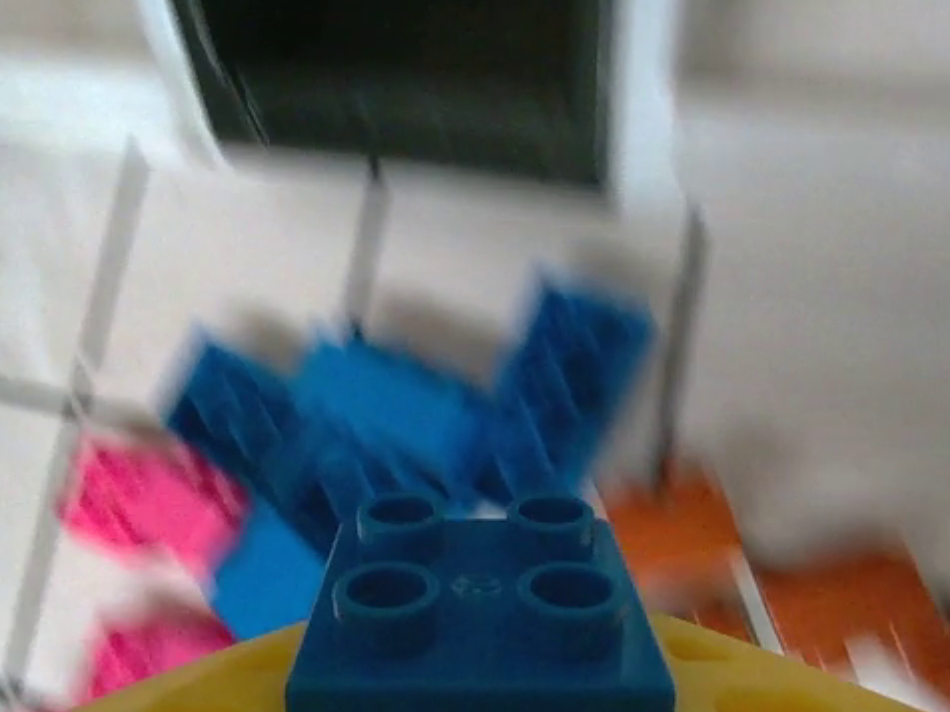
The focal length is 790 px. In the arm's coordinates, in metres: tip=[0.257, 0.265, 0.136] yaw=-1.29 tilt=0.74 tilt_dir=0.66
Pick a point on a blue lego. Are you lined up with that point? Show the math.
Blue lego: pixel (479, 683)
Going straight down, the gripper lands at: (471, 662)
Offset right in the picture ≈ 0.010 m
Offset up in the picture ≈ 0.002 m
Picture right, in the arm's axes = (cos(yaw), sin(yaw)) = (cos(-1.29), sin(-1.29)) = (0.277, -0.961)
Picture up, in the arm's axes = (-sin(yaw), cos(yaw)) = (0.961, 0.277)
Move = offset right · picture right + offset up · picture up = 0.010 · (0.277, -0.961) + 0.002 · (0.961, 0.277) = (0.005, -0.009) m
New position = tip + move = (0.257, 0.265) + (0.005, -0.009) = (0.262, 0.256) m
Length of the move = √(0.005² + (-0.009)²) = 0.010 m
Lined up (within 0.02 m)? 0.010 < 0.02, so yes
